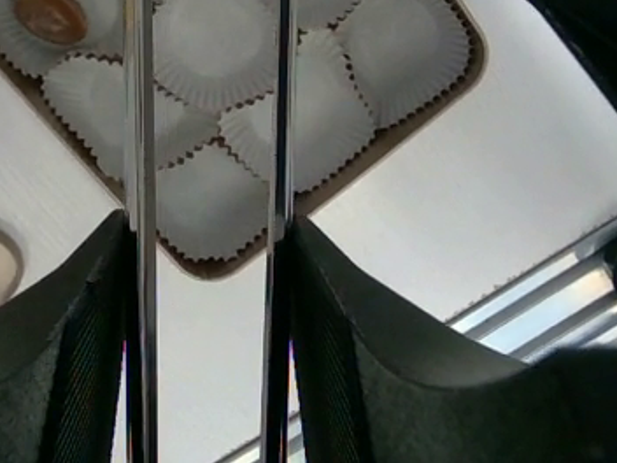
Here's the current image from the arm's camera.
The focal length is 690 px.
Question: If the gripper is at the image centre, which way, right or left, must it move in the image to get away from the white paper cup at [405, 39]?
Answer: Left.

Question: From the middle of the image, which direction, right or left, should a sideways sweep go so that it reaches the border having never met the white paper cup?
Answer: Left.

